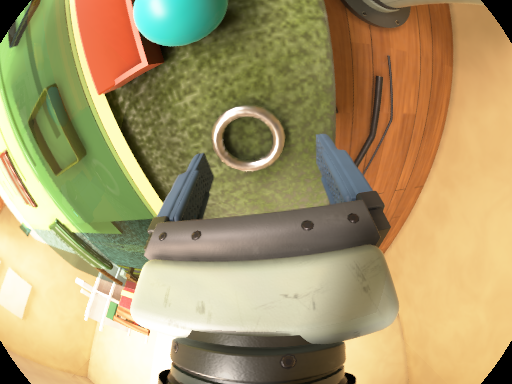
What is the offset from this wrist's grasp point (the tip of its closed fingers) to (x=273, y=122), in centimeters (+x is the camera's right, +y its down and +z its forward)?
(1.1, -3.0, -0.3)

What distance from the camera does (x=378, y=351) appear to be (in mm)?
1125

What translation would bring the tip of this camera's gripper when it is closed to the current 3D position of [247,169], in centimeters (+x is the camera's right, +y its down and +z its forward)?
(-1.3, 0.7, 3.2)

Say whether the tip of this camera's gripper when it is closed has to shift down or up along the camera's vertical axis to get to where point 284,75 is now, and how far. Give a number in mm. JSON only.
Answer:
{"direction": "up", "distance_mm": 69}

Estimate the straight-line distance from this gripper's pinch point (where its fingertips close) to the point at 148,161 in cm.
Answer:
14.2

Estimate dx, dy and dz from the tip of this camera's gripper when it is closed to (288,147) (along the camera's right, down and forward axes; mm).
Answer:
(29, -15, 26)

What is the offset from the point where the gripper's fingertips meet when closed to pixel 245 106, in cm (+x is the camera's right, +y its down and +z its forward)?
(-1.3, -4.2, -1.0)

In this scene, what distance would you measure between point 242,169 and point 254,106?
0.066 m

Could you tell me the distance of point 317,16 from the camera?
0.290 feet

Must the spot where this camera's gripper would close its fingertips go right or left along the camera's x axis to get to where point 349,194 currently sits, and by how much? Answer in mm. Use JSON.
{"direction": "right", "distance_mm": 42}

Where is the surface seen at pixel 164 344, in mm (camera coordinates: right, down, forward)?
(-1283, 2139, 1610)

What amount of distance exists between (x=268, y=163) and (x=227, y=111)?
2.56 inches

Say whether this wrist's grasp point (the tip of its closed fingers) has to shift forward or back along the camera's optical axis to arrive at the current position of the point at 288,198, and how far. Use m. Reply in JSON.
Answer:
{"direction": "forward", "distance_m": 0.074}

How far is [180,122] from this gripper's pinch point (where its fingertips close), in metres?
0.090

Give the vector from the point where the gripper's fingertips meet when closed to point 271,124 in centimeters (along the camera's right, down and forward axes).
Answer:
(0.9, -2.9, -0.2)

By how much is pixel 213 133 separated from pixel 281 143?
64 millimetres

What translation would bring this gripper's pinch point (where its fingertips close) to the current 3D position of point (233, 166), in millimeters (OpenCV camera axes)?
(-27, 4, 29)

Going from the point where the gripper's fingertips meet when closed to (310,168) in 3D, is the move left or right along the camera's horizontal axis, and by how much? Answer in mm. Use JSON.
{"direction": "right", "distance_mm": 57}

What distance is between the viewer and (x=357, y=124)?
886 mm

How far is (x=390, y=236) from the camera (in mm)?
1688
